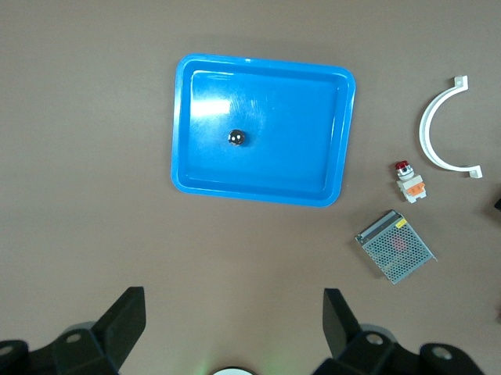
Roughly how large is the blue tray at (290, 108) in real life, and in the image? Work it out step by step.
Real size: about 33.3 cm
Edges: (173, 120), (348, 138)
Apparent size = sqrt((348 - 173)^2 + (138 - 120)^2) = 176 px
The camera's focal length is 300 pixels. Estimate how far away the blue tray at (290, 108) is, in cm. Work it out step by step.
Distance from the camera = focal length * real size / apparent size = 300 * 33.3 / 176 = 56.8 cm
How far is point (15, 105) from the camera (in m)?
0.608
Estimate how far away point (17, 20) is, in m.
0.576
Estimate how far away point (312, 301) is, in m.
0.671
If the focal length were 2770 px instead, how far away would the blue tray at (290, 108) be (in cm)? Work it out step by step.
Distance from the camera = focal length * real size / apparent size = 2770 * 33.3 / 176 = 524.1 cm
